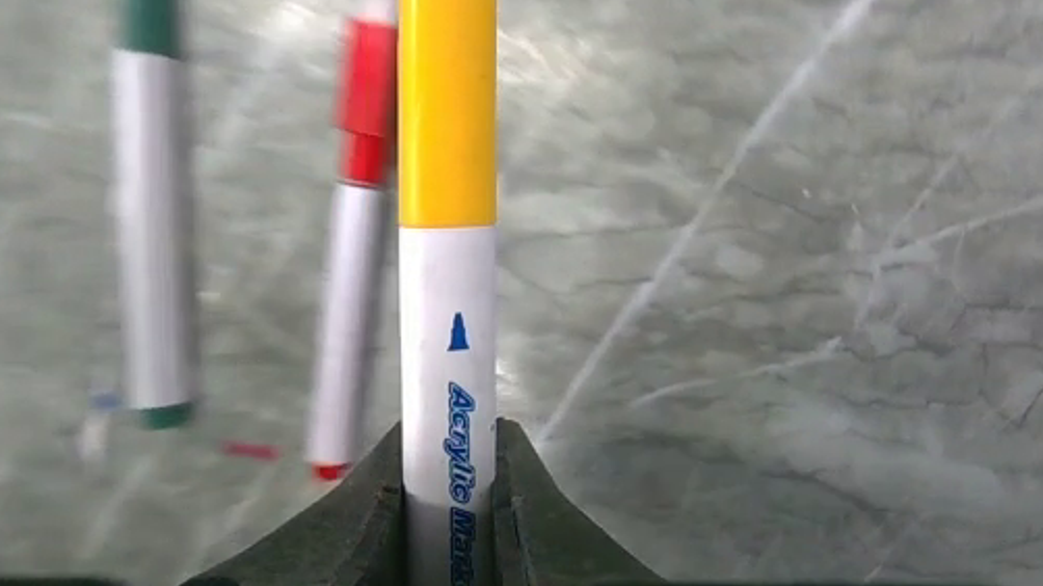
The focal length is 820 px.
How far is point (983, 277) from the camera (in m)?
0.16
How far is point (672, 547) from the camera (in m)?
0.19
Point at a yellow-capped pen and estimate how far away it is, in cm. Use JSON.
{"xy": [447, 366], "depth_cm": 10.6}
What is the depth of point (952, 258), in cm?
16.1
